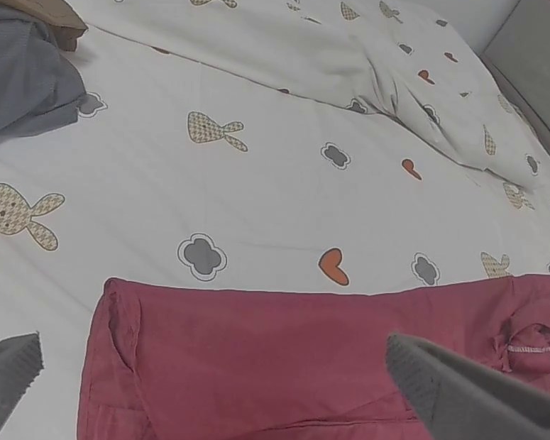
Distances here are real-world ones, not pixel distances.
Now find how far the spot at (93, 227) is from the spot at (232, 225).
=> about 14.0 centimeters
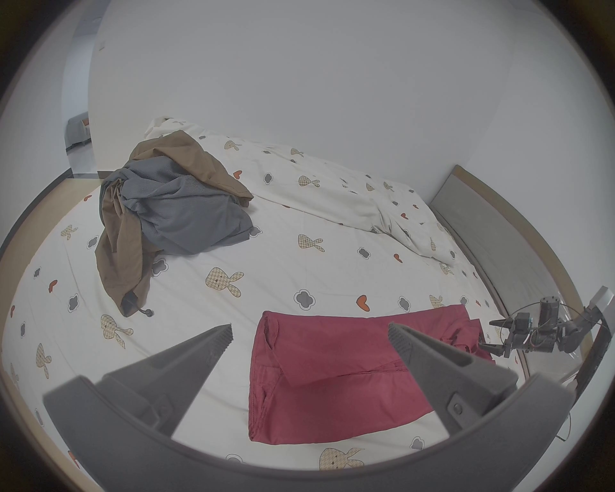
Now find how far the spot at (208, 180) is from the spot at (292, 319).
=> about 32.9 centimeters
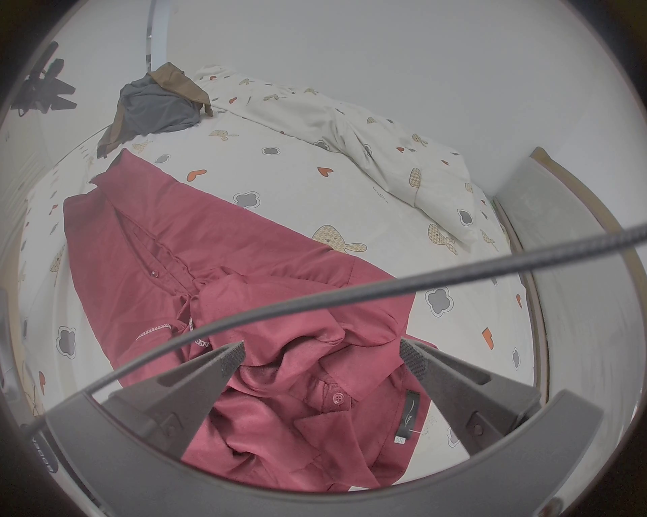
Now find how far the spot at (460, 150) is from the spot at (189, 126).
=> about 115.4 centimeters
